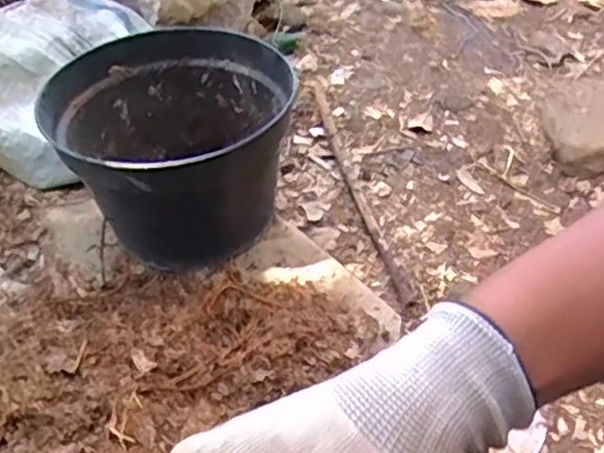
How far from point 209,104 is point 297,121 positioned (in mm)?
189

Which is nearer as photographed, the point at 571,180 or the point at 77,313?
the point at 77,313

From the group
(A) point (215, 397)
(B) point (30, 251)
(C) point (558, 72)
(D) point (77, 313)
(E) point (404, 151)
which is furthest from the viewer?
(C) point (558, 72)

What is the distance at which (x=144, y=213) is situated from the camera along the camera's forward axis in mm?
802

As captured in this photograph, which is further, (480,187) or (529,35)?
(529,35)

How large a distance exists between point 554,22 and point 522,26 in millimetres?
73

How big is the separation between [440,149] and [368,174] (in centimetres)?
13.8

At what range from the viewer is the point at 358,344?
2.577 feet

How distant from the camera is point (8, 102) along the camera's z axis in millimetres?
1008

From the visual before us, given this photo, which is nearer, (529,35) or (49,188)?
(49,188)

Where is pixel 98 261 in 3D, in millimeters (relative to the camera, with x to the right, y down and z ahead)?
(-285, 49, 929)

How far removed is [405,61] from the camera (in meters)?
1.241

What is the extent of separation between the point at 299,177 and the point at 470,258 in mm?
309

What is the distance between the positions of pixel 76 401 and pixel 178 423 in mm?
103

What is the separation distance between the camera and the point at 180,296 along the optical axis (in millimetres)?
881

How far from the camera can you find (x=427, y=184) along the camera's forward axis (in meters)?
0.999

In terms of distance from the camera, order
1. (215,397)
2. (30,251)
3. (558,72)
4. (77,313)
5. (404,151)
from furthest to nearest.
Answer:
(558,72)
(404,151)
(30,251)
(77,313)
(215,397)

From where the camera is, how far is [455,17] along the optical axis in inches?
53.10

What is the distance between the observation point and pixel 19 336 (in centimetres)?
77.6

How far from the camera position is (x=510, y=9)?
1.358 metres

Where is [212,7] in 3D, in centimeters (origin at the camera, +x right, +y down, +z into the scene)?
(-17.4, -42.8, 128.0)

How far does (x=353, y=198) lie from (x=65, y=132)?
406 millimetres

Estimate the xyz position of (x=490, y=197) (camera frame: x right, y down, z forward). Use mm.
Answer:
(293, -45, 990)
